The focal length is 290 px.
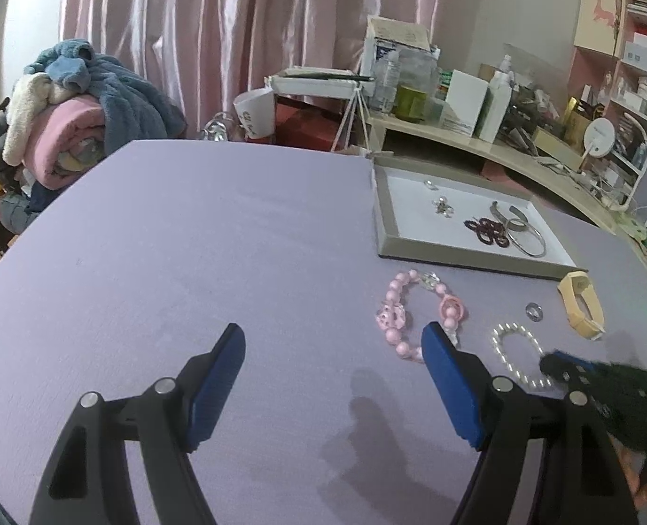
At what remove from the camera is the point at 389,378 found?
0.607ft

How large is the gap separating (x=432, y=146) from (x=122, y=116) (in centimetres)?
94.9

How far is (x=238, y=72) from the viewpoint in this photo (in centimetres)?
83.7

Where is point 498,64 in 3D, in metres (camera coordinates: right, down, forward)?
(0.687, -0.788, 0.783)

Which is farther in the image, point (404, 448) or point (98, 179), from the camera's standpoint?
point (98, 179)

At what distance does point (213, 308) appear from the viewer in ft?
0.693

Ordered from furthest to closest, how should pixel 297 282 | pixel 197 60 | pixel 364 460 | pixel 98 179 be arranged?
pixel 197 60, pixel 98 179, pixel 297 282, pixel 364 460

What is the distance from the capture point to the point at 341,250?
0.901ft

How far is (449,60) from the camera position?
82.4 centimetres

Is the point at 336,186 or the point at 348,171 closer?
the point at 336,186

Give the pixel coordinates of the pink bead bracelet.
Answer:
[399, 310]

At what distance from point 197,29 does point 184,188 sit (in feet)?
2.881

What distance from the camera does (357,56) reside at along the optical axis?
0.838m

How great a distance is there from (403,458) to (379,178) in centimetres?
34.2

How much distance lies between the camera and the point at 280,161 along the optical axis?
403mm

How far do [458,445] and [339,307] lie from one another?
0.140 metres

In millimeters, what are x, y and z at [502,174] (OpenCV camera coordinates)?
(515, -253, 692)

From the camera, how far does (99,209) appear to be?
286 millimetres
